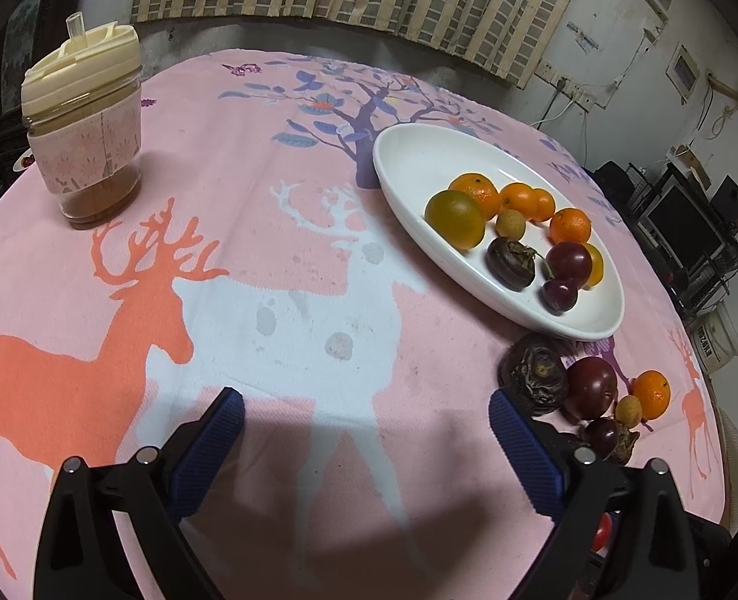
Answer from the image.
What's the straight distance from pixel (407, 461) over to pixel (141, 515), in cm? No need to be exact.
10 cm
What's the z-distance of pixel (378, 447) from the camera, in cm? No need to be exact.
12 cm
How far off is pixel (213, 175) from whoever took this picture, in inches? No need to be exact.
7 in
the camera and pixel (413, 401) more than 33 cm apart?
no
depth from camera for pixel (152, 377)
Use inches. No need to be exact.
4 in
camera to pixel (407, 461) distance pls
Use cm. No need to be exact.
12 cm
